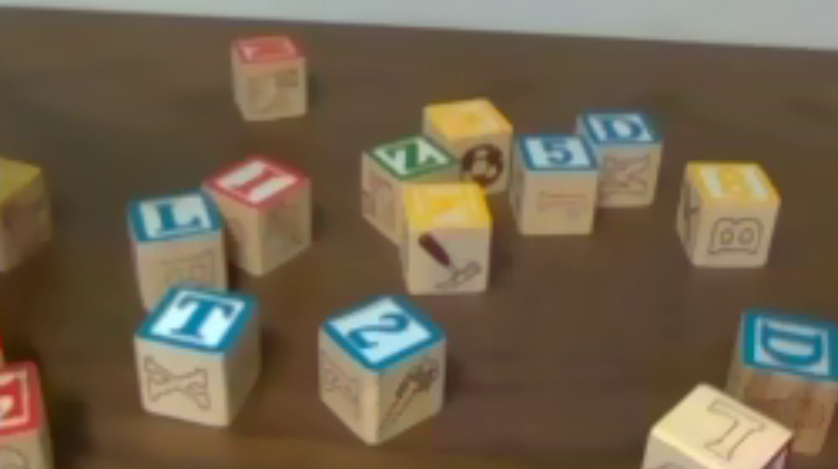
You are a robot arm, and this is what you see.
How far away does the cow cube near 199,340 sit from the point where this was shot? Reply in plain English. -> From where the picture was taken, the cow cube near 199,340 is about 330 mm away.
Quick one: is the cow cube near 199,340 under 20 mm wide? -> No.
